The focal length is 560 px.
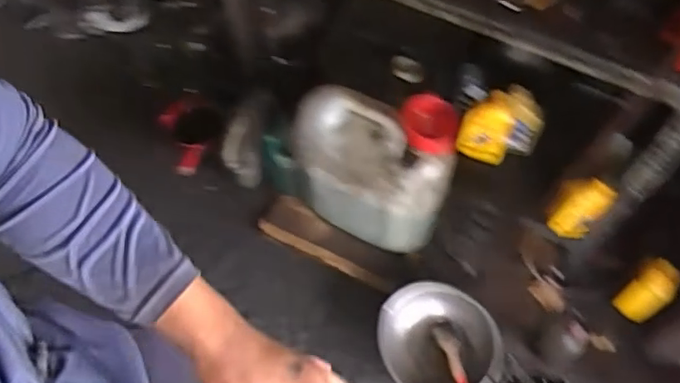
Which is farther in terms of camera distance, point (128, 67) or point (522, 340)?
point (128, 67)

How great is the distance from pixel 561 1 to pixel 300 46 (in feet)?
2.548

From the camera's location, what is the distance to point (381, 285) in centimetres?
146.3

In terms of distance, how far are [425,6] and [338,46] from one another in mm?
527

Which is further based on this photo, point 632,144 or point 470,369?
point 470,369

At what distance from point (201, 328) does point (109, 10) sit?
1.533 meters

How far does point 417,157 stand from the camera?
3.900 ft

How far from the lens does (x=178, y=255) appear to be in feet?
1.456

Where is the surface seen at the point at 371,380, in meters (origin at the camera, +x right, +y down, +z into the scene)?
(0.079, 0.455, 1.374)

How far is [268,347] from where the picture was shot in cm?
44.1

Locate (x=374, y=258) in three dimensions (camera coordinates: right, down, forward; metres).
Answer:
(0.096, 0.184, 1.541)

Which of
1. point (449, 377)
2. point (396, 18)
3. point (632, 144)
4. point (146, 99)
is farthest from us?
point (146, 99)

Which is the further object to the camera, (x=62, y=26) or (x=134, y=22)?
(x=62, y=26)

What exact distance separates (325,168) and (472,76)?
47.2cm

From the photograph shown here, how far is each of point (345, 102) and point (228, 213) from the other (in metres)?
0.590

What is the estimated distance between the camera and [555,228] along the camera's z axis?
1414mm

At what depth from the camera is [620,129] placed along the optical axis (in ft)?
3.692

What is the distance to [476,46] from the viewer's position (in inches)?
62.60

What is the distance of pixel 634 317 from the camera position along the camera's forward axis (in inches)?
54.32

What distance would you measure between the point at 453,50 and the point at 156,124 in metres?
0.913

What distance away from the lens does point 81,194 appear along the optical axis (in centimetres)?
42.3

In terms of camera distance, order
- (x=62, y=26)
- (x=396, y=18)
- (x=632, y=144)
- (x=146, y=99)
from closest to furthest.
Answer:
(x=632, y=144)
(x=396, y=18)
(x=146, y=99)
(x=62, y=26)

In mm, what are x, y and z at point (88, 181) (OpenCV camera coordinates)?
(-186, -8, 427)
